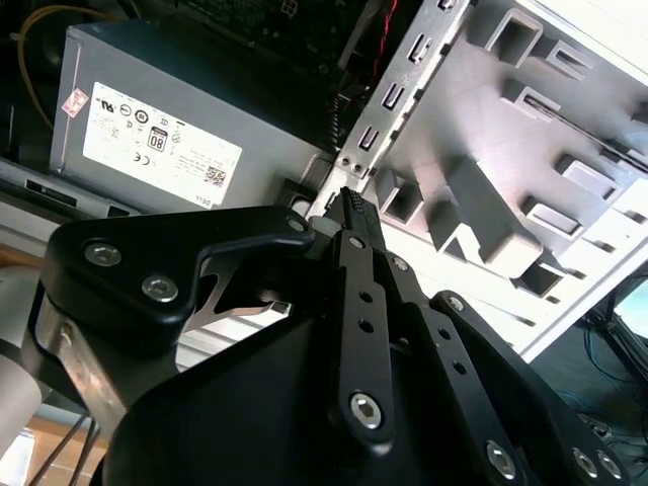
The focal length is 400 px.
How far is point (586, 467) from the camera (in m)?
0.076
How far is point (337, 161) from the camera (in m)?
0.197
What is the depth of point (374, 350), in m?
0.080
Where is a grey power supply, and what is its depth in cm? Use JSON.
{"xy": [167, 126], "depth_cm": 20.4}
